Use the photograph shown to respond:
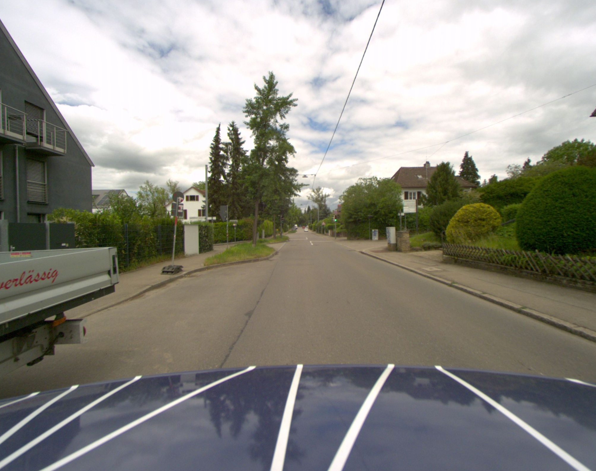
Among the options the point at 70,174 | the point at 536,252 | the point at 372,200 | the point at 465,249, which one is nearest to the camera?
the point at 536,252

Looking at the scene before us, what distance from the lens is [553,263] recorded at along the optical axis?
6.21m

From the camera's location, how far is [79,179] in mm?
16556

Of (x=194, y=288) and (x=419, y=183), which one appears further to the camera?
(x=419, y=183)

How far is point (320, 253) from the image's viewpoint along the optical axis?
55.7 feet

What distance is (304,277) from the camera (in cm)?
887

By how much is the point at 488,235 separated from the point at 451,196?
1978 centimetres

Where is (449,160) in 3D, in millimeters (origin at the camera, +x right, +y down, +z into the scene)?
(17073, -8396, 29933)

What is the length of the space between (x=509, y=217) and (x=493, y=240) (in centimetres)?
1219

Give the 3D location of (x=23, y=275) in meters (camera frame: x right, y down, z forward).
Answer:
(-2.89, 0.42, 2.87)

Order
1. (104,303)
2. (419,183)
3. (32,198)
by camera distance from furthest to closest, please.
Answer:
(419,183), (32,198), (104,303)

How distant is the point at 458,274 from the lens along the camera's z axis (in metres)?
8.59

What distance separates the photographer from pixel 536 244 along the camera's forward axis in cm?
727

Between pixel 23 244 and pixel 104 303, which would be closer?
pixel 104 303

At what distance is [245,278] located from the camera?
9336mm

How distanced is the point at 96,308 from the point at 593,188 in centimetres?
1012

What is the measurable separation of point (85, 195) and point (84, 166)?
5.92 feet

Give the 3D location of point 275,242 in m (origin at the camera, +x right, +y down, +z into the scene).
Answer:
(-2.61, 0.83, 31.10)

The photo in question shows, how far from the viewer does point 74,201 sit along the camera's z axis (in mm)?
16177

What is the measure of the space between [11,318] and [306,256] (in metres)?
13.9

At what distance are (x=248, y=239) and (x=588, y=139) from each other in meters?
49.6

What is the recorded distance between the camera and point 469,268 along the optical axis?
9.25m

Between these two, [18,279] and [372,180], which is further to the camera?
[372,180]
